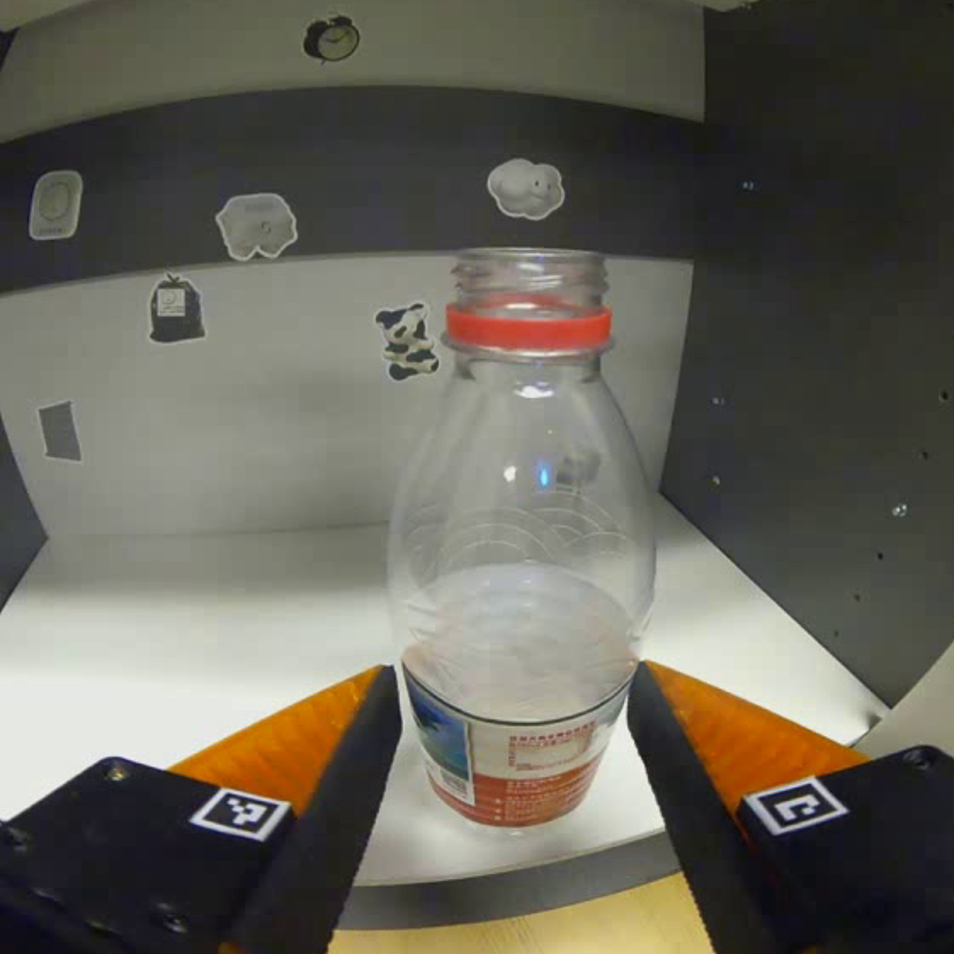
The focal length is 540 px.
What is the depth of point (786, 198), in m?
0.257
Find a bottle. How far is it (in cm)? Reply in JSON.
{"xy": [521, 524], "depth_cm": 9.6}
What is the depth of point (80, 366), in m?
0.260
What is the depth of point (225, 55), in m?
0.213
